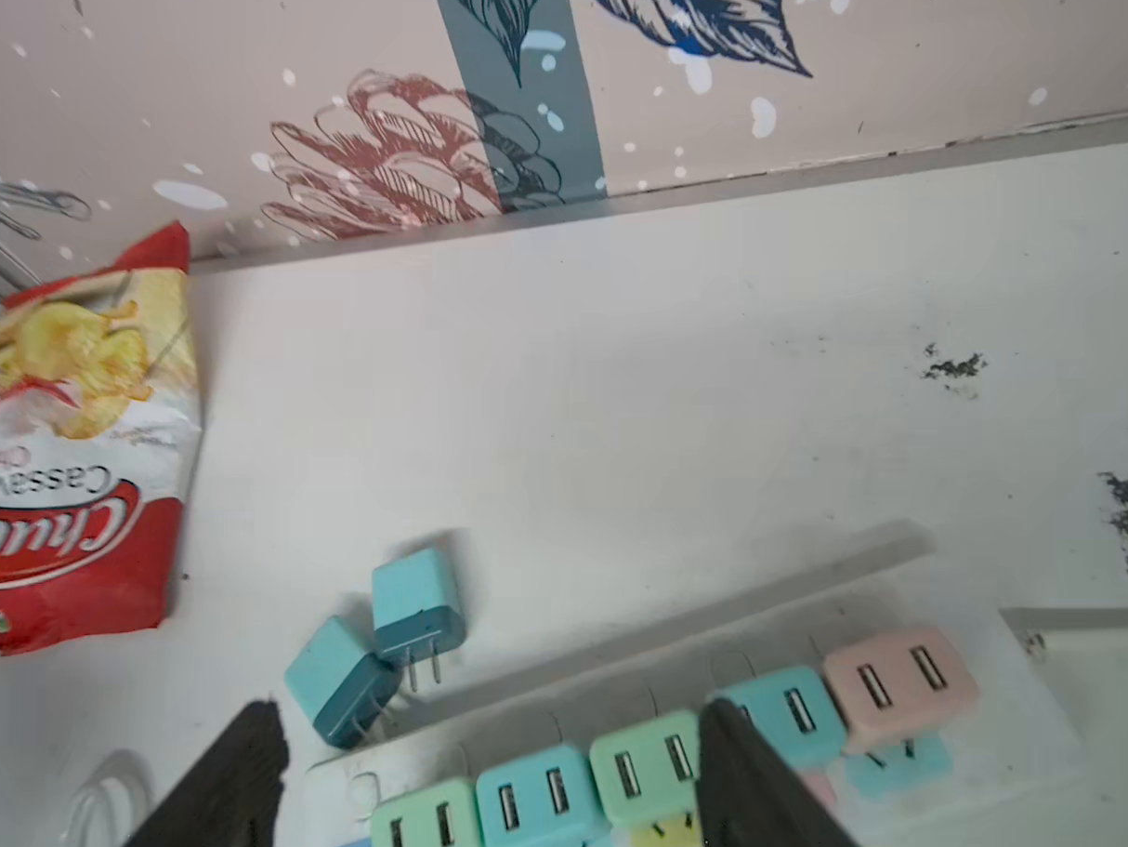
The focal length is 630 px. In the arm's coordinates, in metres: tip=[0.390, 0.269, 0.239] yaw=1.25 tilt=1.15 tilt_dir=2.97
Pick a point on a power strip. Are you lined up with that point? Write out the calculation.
Power strip: pixel (1017, 711)
Going straight down, the gripper lands at: (629, 813)
Gap right in the picture ~ 0.135 m
Gap up in the picture ~ 0.027 m
Picture right, in the arm's axes = (cos(yaw), sin(yaw)) = (cos(1.25), sin(1.25)) = (0.315, 0.949)
Picture up, in the arm's axes = (-sin(yaw), cos(yaw)) = (-0.949, 0.315)
Move = gap right * picture right + gap up * picture up = 0.135 * (0.315, 0.949) + 0.027 * (-0.949, 0.315) = (0.017, 0.137) m
Target = tip + move = (0.390, 0.269) + (0.017, 0.137) = (0.407, 0.406) m
Distance to move = sqrt(0.017**2 + 0.137**2) = 0.138 m
Lined up (within 0.02 m)? 0.138 >= 0.02, so no
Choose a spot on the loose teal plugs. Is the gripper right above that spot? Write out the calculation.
Loose teal plugs: pixel (419, 597)
Going straight down, the gripper lands at: (629, 813)
Gap right in the picture ~ -0.100 m
Gap up in the picture ~ 0.093 m
Picture right, in the arm's axes = (cos(yaw), sin(yaw)) = (cos(1.25), sin(1.25)) = (0.315, 0.949)
Picture up, in the arm's axes = (-sin(yaw), cos(yaw)) = (-0.949, 0.315)
Move = gap right * picture right + gap up * picture up = -0.100 * (0.315, 0.949) + 0.093 * (-0.949, 0.315) = (-0.120, -0.066) m
Target = tip + move = (0.390, 0.269) + (-0.120, -0.066) = (0.270, 0.203) m
Distance to move = sqrt((-0.120)**2 + (-0.066)**2) = 0.137 m
Lined up (within 0.02 m)? 0.137 >= 0.02, so no
